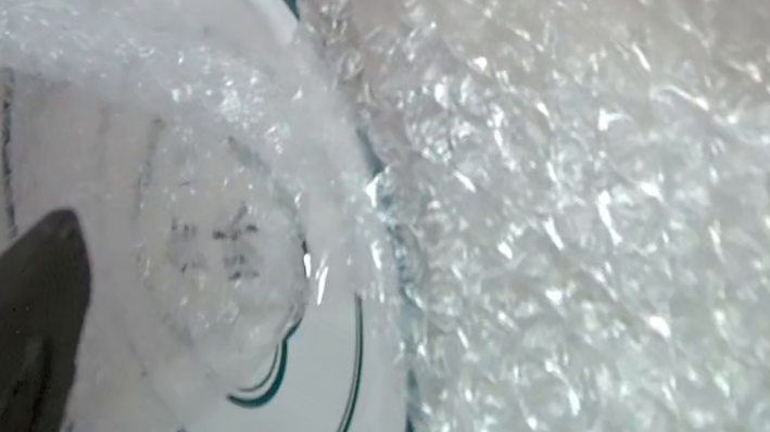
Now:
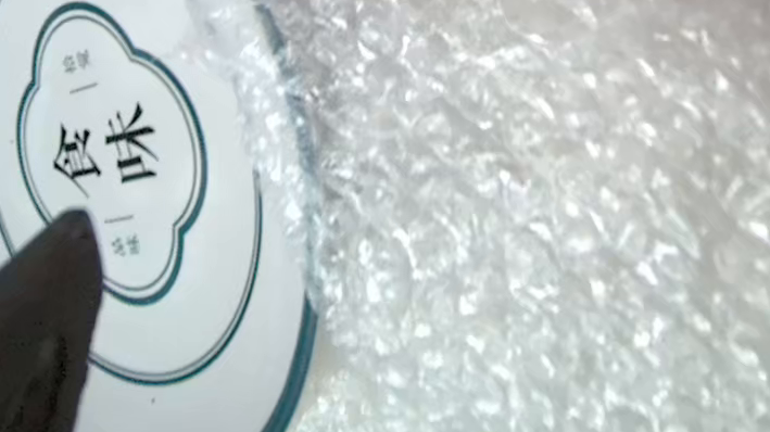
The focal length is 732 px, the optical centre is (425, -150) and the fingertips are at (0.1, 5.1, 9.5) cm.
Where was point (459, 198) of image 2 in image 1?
[570, 348]
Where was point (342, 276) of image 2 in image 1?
[449, 415]
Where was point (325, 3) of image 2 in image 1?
[420, 132]
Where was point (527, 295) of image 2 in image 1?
out of view
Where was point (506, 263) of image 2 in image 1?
[622, 423]
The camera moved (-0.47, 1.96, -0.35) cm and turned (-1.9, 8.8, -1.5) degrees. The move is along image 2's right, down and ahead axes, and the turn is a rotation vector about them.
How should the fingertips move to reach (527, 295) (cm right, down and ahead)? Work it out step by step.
In image 1: out of view, so can't triangulate
Estimated depth ≈ 15.3 cm
Right of the camera ≈ 2.1 cm
Down from the camera ≈ 8.7 cm
From the fingertips = (right, down, depth) - fingertips = (2.1, 8.7, 15.3) - (0.1, 5.1, 9.5) = (2.0, 3.6, 5.8) cm
Would the fingertips close on that exact spot? no
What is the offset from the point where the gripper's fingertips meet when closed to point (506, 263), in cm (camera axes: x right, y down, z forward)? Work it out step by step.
In image 1: (622, 423)
Lens distortion: small
Without the rotation = (622, 423) rotated by (1.9, -8.8, 1.5) degrees = (488, 374)
Shift in y = 374 - 263 = 111 px
Pixels from centre = 374 - (-150) = 524 px
Depth = (focal length * move down - pixels from centre * move ahead) / shift = (732 * 1.96 - 524 * (-0.35)) / 111 = (1434.72 - (-183.4)) / 111 = 1618.12 / 111 = 14.6 cm
Right of the camera ≈ 1.6 cm
Down from the camera ≈ 7.7 cm
From the fingertips = (right, down, depth) - fingertips = (1.6, 7.7, 14.6) - (0.1, 5.1, 9.5) = (1.5, 2.6, 5.1) cm
Would the fingertips close on that exact spot? no
